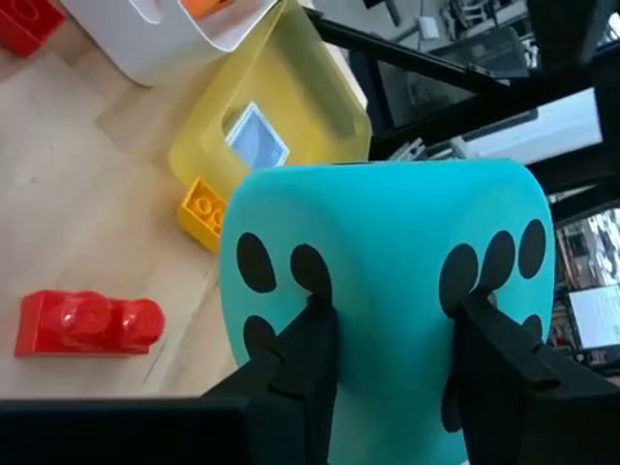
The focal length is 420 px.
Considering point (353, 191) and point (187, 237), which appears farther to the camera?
point (187, 237)

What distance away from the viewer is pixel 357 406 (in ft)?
0.284

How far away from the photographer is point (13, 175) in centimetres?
24.3

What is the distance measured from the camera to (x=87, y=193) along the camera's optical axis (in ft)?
0.902

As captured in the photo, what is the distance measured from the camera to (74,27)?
0.978 ft

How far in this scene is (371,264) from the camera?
8.2 centimetres

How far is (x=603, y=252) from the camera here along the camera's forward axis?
3179 mm

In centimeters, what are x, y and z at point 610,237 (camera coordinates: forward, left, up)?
(316.8, -244.0, -3.7)

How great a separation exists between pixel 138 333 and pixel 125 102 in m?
0.174

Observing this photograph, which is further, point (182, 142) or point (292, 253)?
point (182, 142)

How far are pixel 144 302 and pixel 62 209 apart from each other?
0.246ft

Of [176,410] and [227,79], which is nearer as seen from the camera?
[176,410]

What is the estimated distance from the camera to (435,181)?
9.0cm

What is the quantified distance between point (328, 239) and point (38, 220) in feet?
0.729

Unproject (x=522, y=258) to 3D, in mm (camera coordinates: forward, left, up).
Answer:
(106, -57, -7)

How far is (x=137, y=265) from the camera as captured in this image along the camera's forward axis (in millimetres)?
290

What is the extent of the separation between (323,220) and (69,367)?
0.215 metres

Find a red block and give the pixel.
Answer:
[89,322]
